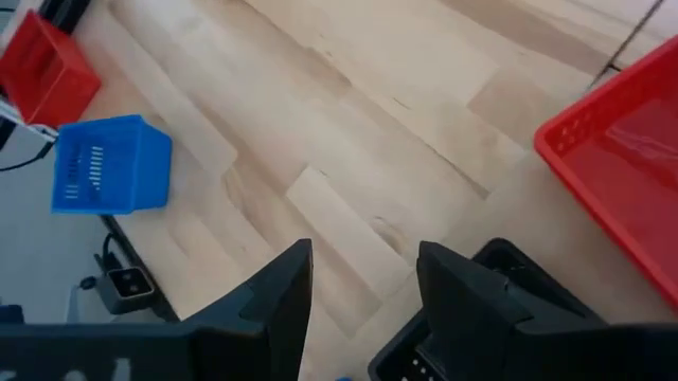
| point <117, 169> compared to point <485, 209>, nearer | Point <485, 209>. |
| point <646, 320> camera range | 21.0 centimetres. |
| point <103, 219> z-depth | 47.5 centimetres. |
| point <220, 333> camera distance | 3.9 centimetres. |
